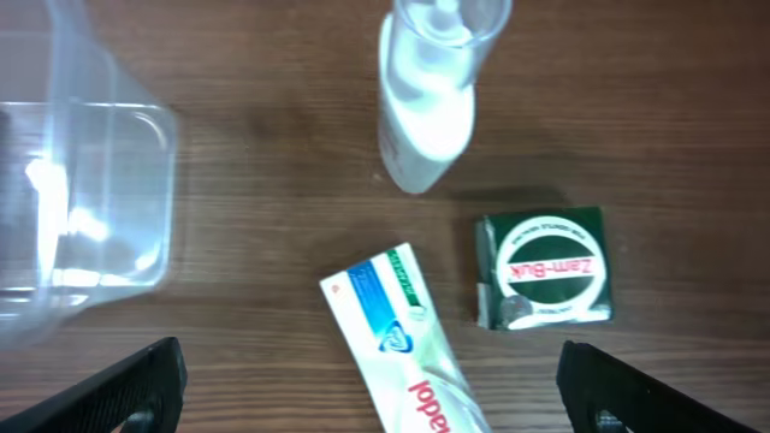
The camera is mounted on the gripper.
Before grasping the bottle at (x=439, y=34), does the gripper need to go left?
No
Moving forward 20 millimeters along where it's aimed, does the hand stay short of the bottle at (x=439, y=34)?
Yes
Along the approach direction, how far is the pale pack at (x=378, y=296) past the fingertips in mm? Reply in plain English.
Counting only the direction the gripper points, the pale pack at (x=378, y=296) is ahead of the jaw tips by 91 millimeters.
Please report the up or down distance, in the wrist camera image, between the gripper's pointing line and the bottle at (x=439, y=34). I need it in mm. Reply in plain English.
In the gripper frame, the vertical correction needed to align with the bottle at (x=439, y=34) is 72 millimeters up.
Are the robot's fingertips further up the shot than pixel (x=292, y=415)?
Yes.
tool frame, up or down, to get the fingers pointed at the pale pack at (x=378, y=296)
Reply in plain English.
For pointing at the pale pack at (x=378, y=296), the required vertical shift in the end effector's frame is down.
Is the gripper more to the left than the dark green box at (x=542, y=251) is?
Yes
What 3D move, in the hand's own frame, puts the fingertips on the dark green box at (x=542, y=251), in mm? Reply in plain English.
The TCP reaches the dark green box at (x=542, y=251) after a tool-frame translation of 84 millimeters right, 32 millimeters down and 109 millimeters forward.
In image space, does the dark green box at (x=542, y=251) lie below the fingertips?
No.
